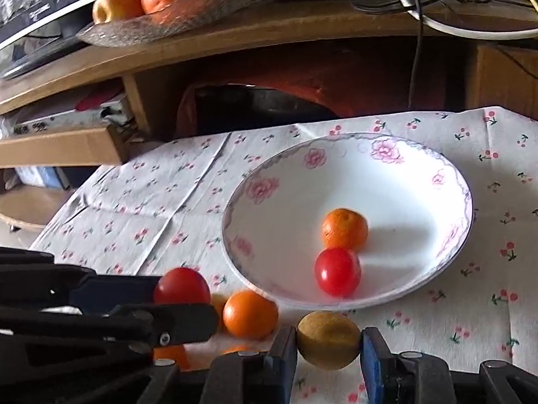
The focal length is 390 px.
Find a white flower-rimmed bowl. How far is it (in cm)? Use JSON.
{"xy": [272, 175], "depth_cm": 31.5}
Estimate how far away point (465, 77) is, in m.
0.471
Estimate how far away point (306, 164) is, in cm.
32.6
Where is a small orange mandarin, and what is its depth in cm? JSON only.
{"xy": [345, 229], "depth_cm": 25.4}
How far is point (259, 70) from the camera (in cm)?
44.2
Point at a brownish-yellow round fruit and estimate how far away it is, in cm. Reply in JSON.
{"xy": [327, 340], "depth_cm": 13.0}
